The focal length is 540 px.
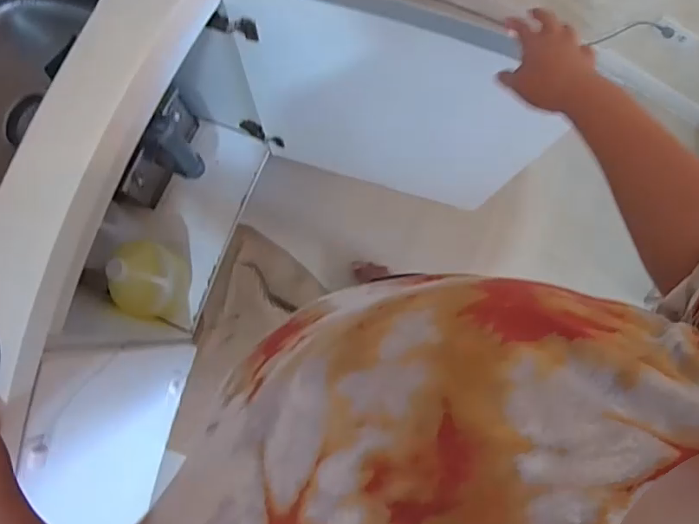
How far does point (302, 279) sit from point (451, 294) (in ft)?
3.663

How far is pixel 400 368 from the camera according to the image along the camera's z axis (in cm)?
18.7

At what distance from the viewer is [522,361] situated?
17.1cm

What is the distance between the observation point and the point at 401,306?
0.717 ft

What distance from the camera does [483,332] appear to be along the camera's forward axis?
0.613ft

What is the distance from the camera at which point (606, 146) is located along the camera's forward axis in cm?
39.0

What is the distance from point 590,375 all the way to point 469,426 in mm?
44

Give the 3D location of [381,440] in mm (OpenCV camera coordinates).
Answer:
(10, 61, 176)

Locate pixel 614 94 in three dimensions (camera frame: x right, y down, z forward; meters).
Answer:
(0.214, -0.143, 0.388)

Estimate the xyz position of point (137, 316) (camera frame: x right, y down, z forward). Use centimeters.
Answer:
(-43.4, 10.4, 102.3)

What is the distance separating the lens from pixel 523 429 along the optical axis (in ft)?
0.499

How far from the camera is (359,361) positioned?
19.9 centimetres

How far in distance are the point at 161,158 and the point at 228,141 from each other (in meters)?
0.191

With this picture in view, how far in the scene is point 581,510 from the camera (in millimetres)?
122

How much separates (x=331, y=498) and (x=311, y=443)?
2.4cm

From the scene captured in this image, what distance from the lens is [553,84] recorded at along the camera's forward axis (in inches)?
16.81

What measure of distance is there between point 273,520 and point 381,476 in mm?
51

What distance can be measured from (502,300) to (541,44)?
351mm
